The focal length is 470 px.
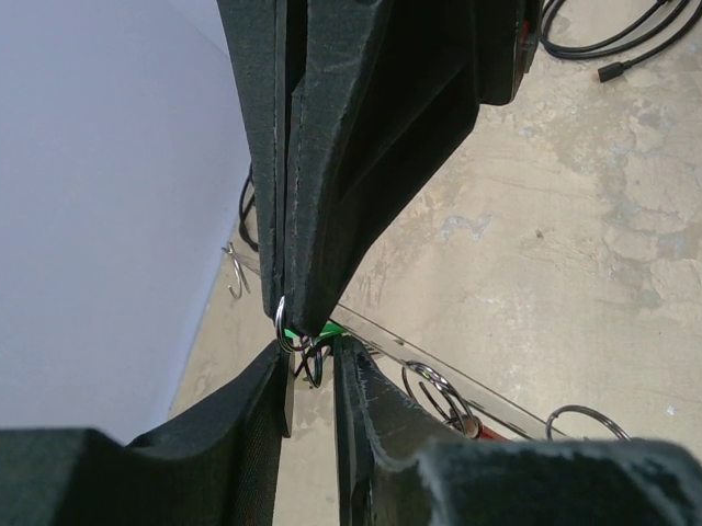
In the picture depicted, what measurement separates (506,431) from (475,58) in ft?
1.061

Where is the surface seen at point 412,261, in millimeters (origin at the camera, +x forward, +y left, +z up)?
(512, -67, 2)

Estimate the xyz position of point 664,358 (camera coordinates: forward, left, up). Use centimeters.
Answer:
(32.4, -21.5, -6.6)

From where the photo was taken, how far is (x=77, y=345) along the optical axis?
24.59 inches

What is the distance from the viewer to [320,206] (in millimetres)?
100

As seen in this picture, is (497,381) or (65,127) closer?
(497,381)

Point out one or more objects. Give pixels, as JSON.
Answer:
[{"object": "small split ring", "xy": [279, 323]}, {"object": "green key tag", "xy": [328, 329]}]

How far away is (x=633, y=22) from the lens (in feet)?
1.539

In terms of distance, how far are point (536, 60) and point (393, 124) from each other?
505mm

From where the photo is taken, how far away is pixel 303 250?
0.105 meters

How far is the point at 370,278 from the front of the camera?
541mm

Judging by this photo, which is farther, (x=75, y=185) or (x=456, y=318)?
(x=75, y=185)

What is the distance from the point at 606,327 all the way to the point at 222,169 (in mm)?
676

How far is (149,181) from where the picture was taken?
0.731 m

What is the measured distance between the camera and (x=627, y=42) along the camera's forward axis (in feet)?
1.502

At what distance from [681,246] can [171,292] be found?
0.656 m

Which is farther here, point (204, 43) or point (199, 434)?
point (204, 43)

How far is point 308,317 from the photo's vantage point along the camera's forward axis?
11.2 cm
